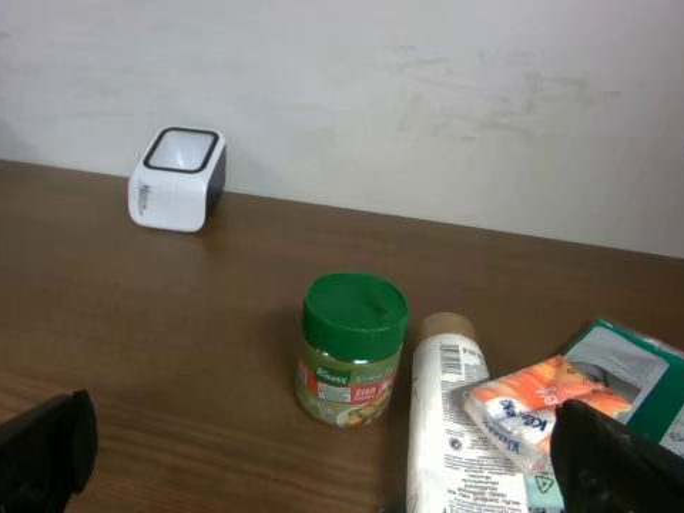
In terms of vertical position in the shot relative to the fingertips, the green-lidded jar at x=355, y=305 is further up.
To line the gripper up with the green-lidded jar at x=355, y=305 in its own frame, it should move 1.0 inches to the right and 3.0 inches down.
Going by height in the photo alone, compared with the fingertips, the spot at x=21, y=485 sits lower.
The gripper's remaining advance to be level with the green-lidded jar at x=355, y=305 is 6.9 inches.
